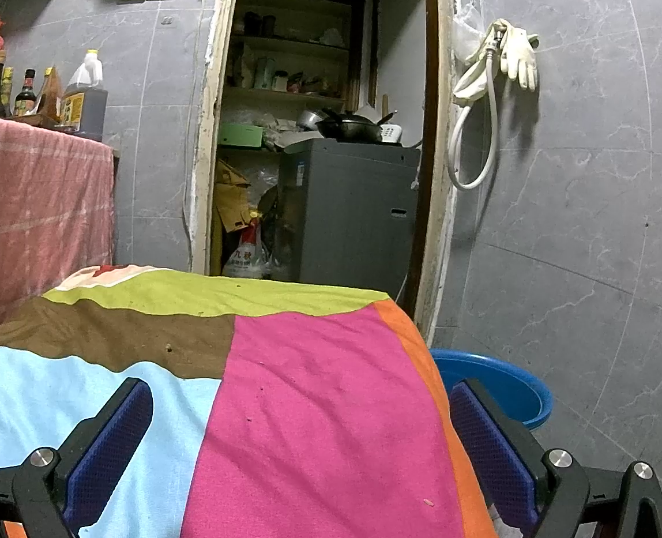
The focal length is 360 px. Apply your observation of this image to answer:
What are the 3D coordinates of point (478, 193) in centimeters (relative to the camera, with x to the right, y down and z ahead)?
(47.3, -24.1, 104.5)

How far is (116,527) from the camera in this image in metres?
0.105

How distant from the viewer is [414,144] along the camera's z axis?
151.9 centimetres

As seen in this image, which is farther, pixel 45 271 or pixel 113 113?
pixel 113 113

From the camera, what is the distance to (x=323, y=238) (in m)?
1.334

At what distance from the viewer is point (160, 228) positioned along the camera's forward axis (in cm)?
82.7

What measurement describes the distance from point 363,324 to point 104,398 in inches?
10.65

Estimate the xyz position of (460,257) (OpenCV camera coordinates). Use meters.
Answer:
(0.417, -0.039, 1.085)

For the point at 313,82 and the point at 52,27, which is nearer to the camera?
the point at 52,27

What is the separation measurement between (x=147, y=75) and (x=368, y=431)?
3.044 feet

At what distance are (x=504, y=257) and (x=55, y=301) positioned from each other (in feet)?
3.392

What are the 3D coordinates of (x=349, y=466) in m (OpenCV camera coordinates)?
(0.014, 0.122, 0.195)

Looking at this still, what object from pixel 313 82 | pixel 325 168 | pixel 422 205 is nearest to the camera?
pixel 422 205

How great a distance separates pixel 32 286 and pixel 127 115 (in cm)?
55.7

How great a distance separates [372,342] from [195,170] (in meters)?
0.692

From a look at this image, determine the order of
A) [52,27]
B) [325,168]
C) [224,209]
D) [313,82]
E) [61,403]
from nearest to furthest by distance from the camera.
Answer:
[61,403], [52,27], [325,168], [224,209], [313,82]

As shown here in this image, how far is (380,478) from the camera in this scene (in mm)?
191

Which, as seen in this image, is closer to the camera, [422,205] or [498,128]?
[498,128]

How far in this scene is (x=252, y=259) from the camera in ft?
5.897

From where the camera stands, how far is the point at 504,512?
0.213 ft

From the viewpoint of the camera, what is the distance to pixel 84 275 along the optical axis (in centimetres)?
44.5

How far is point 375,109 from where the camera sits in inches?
76.10

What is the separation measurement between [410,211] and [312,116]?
41.34 inches
